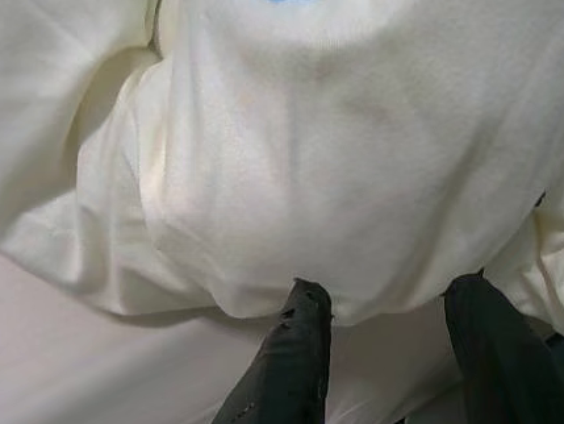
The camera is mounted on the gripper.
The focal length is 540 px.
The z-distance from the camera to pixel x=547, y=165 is 0.11 m.
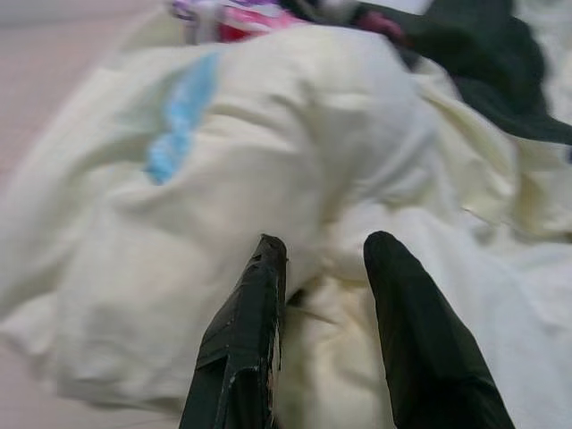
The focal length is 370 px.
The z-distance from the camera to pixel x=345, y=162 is 0.14 m.
